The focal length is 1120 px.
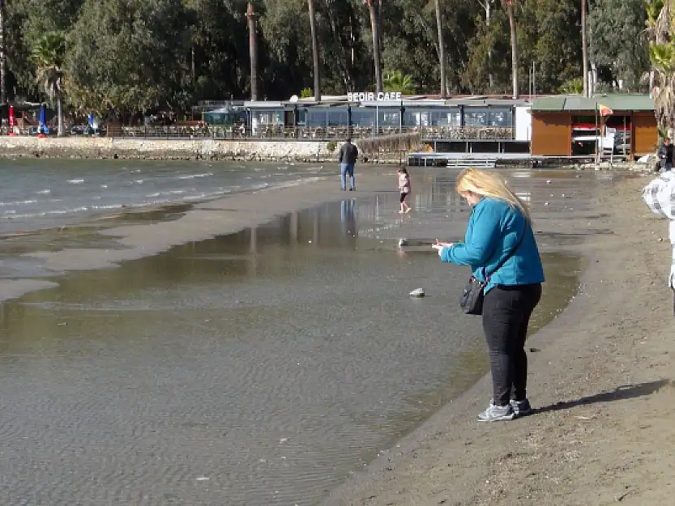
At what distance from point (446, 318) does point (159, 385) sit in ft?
11.9

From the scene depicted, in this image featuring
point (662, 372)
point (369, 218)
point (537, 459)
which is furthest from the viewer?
point (369, 218)

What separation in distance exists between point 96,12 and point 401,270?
218 ft

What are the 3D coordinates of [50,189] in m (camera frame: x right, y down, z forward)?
(-10.89, -2.40, 42.31)

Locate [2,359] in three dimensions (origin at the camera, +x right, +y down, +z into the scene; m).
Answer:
(-2.88, 0.91, 9.59)

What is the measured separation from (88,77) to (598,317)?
70876 mm

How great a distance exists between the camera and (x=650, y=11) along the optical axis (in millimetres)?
34401

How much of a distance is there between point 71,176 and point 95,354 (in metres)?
44.4

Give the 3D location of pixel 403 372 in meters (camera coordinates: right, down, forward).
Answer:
(0.52, 0.95, 8.87)

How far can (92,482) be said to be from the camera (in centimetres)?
629

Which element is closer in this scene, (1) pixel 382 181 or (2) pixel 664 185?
(2) pixel 664 185

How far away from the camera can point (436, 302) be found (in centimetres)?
1223

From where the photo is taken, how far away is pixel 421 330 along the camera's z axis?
418 inches

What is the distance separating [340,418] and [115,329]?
4.07 m

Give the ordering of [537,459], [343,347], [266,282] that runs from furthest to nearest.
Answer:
[266,282]
[343,347]
[537,459]

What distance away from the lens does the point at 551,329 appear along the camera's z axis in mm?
10370

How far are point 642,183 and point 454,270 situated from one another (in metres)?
20.5

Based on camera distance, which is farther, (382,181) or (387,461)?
(382,181)

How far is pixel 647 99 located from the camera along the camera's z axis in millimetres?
46588

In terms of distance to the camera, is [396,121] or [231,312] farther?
[396,121]

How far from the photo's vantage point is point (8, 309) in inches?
484

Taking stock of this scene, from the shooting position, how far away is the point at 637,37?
187 ft

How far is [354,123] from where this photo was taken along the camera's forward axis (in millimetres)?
66074
